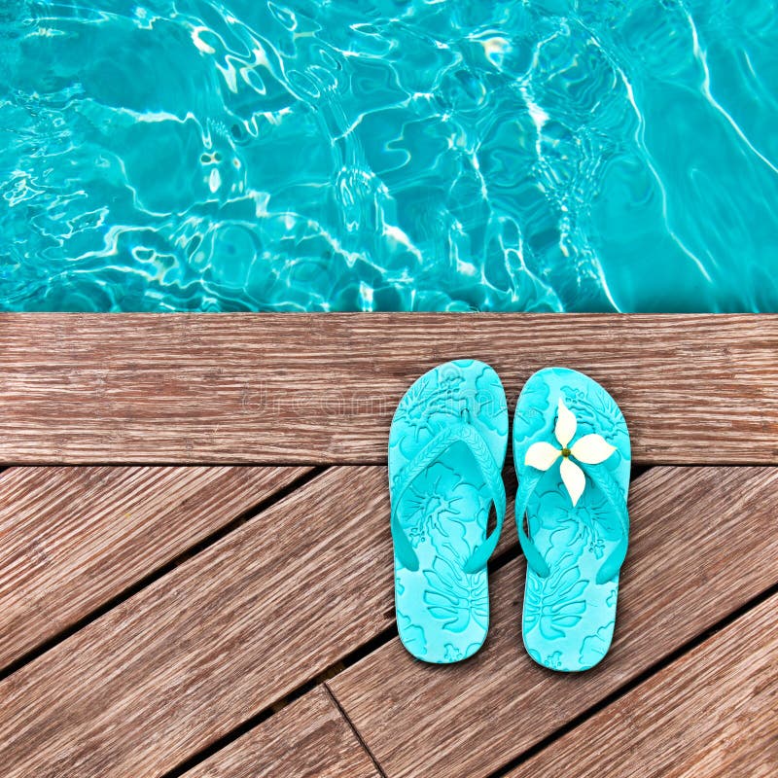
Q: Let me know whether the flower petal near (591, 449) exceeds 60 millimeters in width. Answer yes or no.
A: no
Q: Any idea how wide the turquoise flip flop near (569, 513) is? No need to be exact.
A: roughly 98 millimeters
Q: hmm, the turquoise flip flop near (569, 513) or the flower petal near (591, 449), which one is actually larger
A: the turquoise flip flop
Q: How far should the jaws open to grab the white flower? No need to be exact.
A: roughly 84 millimeters
